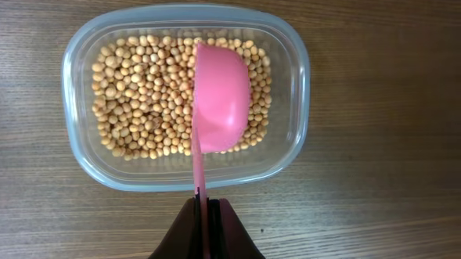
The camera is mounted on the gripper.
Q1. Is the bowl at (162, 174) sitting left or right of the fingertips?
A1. Left, I think.

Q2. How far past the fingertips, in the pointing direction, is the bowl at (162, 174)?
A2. The bowl at (162, 174): 3.0 in.

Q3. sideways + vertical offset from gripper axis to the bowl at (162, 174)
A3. Shift 1.3 in to the left and 1.6 in down.

